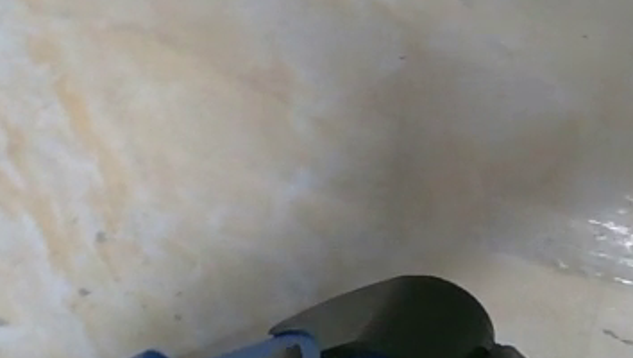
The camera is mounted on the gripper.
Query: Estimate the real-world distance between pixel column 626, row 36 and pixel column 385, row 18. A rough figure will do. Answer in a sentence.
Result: The straight-line distance between pixel column 626, row 36 and pixel column 385, row 18 is 2 inches.
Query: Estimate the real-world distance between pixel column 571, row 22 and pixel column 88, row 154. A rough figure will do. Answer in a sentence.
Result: The straight-line distance between pixel column 571, row 22 and pixel column 88, row 154 is 5 inches.
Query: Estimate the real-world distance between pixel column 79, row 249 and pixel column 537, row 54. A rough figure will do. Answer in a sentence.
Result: The straight-line distance between pixel column 79, row 249 and pixel column 537, row 54 is 6 inches.
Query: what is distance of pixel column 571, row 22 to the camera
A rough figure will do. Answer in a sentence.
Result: The estimated depth of pixel column 571, row 22 from the camera is 5 inches.
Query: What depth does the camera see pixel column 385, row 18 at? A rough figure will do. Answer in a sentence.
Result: Pixel column 385, row 18 appears at a camera distance of 6 inches.
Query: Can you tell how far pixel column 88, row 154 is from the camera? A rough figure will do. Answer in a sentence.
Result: Pixel column 88, row 154 sits 9 inches from the camera.
